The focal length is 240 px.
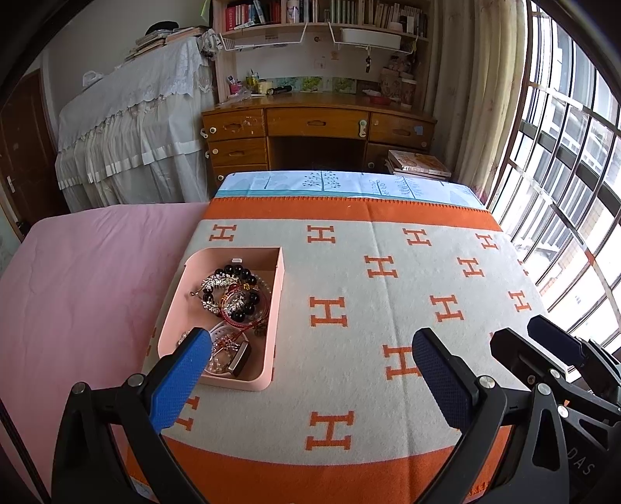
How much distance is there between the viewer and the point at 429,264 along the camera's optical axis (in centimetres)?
35.4

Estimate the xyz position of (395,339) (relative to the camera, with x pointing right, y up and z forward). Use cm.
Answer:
(10.7, -9.5, 27.3)

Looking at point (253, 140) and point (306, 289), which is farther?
point (253, 140)

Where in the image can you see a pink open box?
[276,310]

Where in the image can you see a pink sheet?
(78, 291)

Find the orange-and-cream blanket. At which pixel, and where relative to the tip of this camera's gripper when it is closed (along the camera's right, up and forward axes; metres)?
(388, 310), offset (0.106, -0.029, 0.171)

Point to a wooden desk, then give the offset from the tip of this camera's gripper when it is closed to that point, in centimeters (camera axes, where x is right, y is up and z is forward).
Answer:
[318,132], offset (4.6, 66.5, 90.1)

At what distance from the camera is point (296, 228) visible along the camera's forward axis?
41.1 centimetres

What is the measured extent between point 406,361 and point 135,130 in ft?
5.005

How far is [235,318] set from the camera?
27.7 centimetres

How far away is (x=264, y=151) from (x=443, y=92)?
97.9 centimetres

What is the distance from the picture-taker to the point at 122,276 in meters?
0.498

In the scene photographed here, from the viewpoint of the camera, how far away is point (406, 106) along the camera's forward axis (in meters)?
1.025

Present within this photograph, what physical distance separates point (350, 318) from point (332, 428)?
0.138 meters

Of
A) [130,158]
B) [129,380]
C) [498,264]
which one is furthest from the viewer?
[130,158]

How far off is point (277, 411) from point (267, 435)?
0.031 metres

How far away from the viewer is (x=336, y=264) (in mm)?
355

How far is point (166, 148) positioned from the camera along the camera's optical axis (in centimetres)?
100.2

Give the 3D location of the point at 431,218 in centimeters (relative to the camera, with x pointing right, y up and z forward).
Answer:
(24.8, 9.1, 43.7)

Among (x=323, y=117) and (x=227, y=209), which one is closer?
(x=227, y=209)

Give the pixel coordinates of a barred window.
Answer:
(563, 175)

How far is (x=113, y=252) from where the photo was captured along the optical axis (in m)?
0.556
